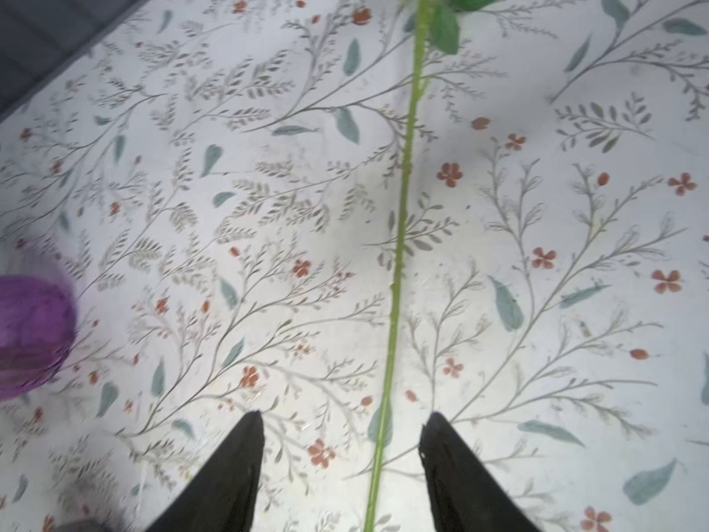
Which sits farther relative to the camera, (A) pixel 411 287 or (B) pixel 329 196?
(B) pixel 329 196

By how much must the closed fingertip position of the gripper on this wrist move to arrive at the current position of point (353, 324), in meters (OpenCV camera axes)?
(0.003, -0.008, 0.124)

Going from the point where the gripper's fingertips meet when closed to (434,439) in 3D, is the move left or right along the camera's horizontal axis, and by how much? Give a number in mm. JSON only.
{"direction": "right", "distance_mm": 27}

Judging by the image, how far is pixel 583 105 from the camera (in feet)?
0.650

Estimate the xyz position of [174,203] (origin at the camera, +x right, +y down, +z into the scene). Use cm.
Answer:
(-16.9, -5.5, 27.2)

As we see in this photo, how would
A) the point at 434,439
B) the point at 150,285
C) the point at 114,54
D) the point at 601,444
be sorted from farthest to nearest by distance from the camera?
the point at 114,54 > the point at 150,285 > the point at 601,444 > the point at 434,439

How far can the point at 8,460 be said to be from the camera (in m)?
0.288

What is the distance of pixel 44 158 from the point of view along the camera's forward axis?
32.5 centimetres

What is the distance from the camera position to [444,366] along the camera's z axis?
0.662 ft

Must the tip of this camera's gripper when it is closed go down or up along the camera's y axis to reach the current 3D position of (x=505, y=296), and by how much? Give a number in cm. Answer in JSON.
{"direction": "up", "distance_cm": 3.0}

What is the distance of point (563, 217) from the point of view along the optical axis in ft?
0.636

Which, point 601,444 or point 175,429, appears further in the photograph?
point 175,429

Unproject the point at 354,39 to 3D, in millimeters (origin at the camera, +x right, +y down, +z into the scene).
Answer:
(-1, -177, 245)

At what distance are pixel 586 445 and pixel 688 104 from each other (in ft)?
0.653

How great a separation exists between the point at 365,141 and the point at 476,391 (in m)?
0.185

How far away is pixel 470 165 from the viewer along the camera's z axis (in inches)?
8.32

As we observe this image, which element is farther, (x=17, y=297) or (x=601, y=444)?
(x=17, y=297)

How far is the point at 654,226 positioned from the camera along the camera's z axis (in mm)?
182

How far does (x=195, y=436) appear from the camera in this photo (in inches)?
9.50

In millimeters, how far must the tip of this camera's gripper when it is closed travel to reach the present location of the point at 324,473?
149

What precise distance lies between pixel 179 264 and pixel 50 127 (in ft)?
0.832

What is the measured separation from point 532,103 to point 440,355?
0.568 feet

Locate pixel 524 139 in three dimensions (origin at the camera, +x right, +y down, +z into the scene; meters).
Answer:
(0.115, -0.080, 0.205)

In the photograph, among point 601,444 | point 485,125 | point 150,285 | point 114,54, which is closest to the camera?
point 601,444

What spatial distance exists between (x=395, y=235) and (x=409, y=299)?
45 mm

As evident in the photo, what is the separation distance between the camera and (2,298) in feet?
0.791

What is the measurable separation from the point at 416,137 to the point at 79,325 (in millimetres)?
354
